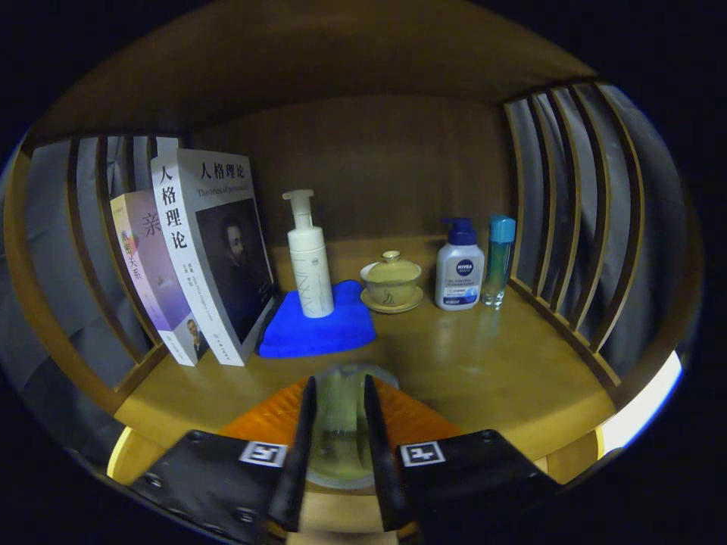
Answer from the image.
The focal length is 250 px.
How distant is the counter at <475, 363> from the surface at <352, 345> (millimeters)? Approximately 135 mm.
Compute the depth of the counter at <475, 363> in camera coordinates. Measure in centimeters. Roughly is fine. Roughly 22 cm.
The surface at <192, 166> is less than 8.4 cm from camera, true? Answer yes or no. No.
